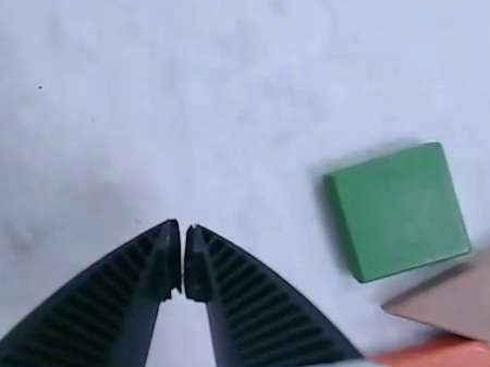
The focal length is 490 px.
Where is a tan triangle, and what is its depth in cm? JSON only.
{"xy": [466, 301], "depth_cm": 16.1}
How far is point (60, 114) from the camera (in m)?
0.17
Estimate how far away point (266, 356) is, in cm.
8.6
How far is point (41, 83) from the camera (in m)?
0.17
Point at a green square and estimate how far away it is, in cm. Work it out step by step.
Position in the image: (393, 203)
Opposite edges: (338, 229), (455, 196)
Apparent size = √((455 - 338)² + (229 - 196)²) = 122 px
Physical size ≈ 3.8 cm
Depth = focal length × physical size / apparent size = 490 × 3.8 / 122 = 15.3 cm
